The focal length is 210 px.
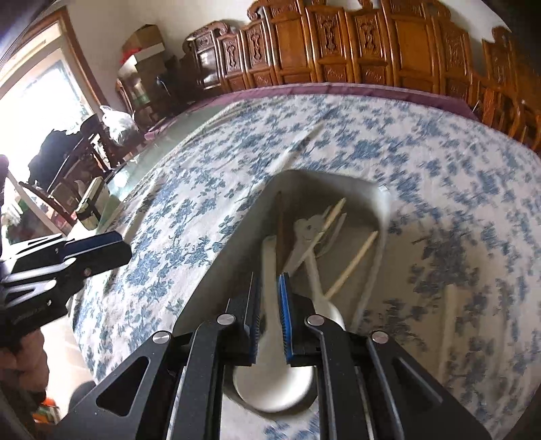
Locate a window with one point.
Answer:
[37,102]

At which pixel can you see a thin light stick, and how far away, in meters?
(353, 264), 0.182 meters

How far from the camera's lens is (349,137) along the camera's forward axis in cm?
32.2

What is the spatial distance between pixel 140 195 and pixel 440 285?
545 mm

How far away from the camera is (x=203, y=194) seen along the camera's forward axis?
32.7 cm

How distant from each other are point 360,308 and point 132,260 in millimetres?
325

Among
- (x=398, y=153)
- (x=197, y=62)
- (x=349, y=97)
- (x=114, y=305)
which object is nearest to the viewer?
(x=114, y=305)

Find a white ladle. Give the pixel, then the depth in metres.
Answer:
[271,257], 0.189 metres

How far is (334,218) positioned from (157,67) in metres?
2.000

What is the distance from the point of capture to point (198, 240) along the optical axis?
0.264 metres

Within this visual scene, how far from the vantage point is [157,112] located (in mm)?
1303

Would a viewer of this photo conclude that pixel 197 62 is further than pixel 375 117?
Yes

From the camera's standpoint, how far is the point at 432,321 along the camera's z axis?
0.424 feet

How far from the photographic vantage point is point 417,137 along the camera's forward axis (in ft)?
0.924

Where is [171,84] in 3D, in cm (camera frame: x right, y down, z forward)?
(-78.5, -115.8, 123.7)

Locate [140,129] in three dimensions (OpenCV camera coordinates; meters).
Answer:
(-0.999, -0.769, 1.264)

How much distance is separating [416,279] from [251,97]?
118.0 cm

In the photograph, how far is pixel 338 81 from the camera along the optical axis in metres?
0.905

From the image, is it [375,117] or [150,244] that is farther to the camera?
[375,117]

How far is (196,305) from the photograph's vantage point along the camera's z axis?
15.5cm

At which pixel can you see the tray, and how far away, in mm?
(379, 203), 176 mm
